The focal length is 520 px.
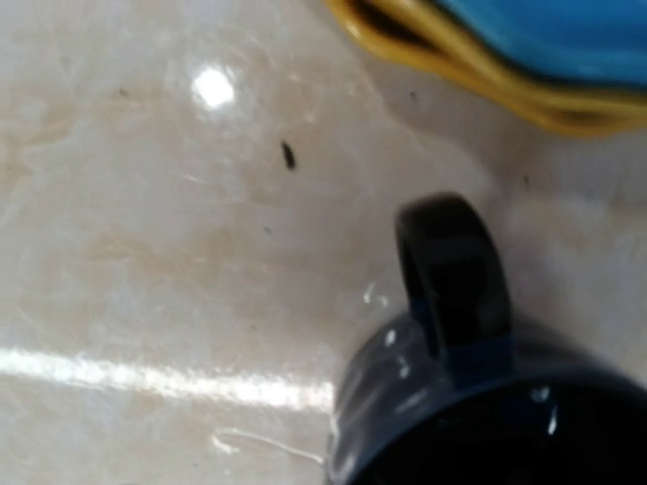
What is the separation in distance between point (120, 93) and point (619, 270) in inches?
7.23

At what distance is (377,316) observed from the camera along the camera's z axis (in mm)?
172

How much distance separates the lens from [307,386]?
0.176 m

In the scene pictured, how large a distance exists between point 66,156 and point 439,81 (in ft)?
0.428

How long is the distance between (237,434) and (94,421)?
5.6cm

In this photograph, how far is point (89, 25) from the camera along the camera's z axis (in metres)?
0.164

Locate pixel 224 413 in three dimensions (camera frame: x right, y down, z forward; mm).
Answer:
(-34, 61, 178)

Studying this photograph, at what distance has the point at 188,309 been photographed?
17.4 cm

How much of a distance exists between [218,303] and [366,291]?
0.165 feet

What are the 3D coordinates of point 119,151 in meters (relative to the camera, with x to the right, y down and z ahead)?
(-0.068, -0.031, 0.169)

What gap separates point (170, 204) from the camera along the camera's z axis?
0.559 ft

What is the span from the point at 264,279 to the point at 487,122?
90 millimetres

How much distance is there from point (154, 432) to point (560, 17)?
181 millimetres

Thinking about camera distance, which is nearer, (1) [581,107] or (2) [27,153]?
(1) [581,107]

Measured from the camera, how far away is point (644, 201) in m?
0.163

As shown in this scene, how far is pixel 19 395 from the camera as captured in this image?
0.182m

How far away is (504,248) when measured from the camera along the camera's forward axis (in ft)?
0.548

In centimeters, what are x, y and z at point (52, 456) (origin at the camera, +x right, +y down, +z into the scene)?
(-10.7, 8.6, 18.5)

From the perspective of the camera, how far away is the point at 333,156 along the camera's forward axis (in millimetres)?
166

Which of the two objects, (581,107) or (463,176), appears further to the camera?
(463,176)
